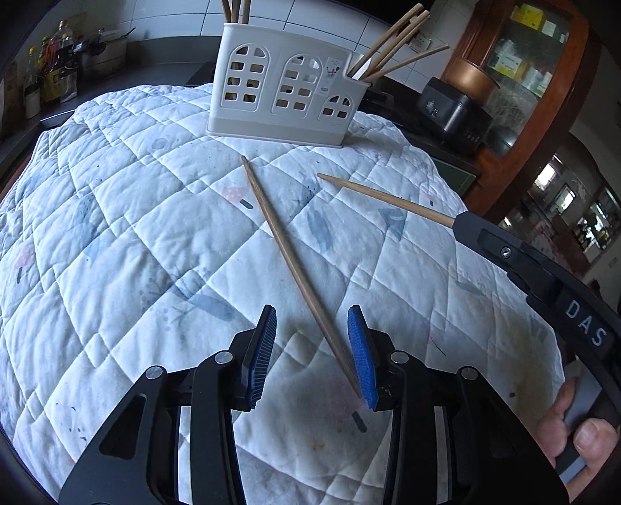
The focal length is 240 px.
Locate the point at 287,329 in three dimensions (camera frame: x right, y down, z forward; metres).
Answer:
(-0.016, 0.047, 0.138)

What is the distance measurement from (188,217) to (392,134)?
1.515 ft

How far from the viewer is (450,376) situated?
0.07 metres

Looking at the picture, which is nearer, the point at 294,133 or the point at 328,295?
the point at 328,295

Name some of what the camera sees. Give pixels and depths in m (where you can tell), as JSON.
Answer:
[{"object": "white utensil holder", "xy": [280, 89], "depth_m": 0.227}, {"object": "loose chopstick", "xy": [287, 248], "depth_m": 0.171}, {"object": "wooden cabinet", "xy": [523, 78]}, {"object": "white quilted cloth", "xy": [136, 217], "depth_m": 0.147}]

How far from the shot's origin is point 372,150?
35.4 cm

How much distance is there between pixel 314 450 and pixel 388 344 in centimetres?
7.4

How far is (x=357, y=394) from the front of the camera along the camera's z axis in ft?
0.40

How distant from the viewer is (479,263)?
0.26 metres

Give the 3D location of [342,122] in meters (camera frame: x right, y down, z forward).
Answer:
(0.040, -0.175, 0.291)

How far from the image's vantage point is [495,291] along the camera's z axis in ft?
0.78

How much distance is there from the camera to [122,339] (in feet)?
0.32

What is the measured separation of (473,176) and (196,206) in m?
1.04

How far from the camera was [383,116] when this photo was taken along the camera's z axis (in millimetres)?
671

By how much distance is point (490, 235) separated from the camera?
0.322ft

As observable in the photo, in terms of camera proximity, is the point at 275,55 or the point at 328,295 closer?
the point at 328,295

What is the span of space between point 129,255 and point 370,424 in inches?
7.37
